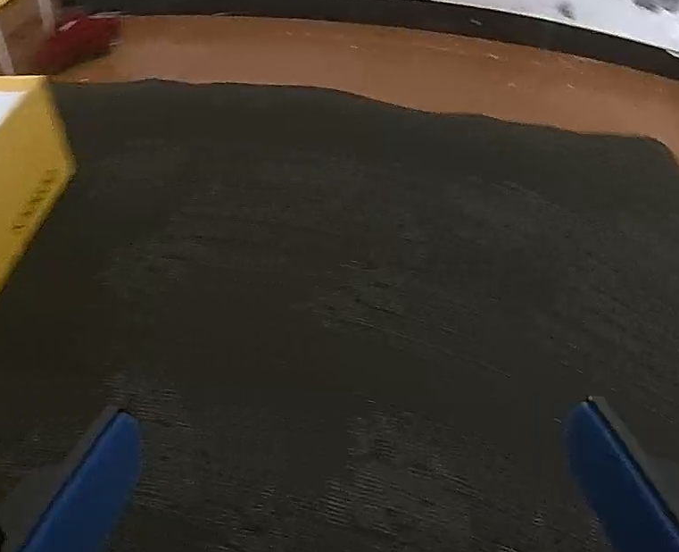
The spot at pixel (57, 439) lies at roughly 32 centimeters from the camera.
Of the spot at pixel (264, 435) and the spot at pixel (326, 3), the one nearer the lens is the spot at pixel (264, 435).
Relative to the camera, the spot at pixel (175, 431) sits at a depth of 33 centimeters.
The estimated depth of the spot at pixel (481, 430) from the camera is 33 centimeters.
